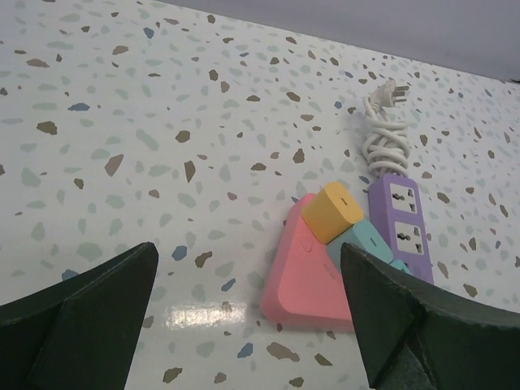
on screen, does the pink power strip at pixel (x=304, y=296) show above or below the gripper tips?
The pink power strip at pixel (x=304, y=296) appears below the gripper tips in the picture.
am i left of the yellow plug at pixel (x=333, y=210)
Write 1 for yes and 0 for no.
1
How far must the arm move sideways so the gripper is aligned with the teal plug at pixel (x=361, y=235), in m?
Around 0.091 m to the right.
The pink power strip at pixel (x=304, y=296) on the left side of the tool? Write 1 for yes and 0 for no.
0
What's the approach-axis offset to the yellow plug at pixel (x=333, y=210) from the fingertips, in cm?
Around 9.5 cm forward.
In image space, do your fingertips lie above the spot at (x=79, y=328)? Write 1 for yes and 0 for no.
1.
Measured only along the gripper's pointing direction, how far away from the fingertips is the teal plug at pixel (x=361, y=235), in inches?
2.9 in more.
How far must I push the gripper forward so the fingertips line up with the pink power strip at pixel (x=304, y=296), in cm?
Roughly 3.2 cm.
